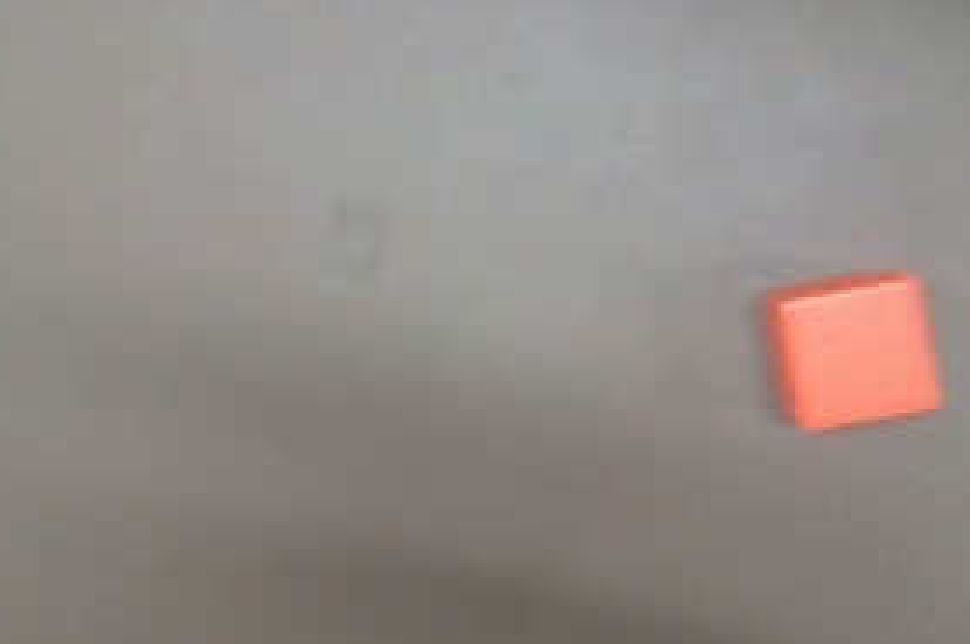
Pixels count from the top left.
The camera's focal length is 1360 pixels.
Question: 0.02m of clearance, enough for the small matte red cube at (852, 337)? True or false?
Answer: false

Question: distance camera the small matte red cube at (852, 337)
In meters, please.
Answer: 0.481

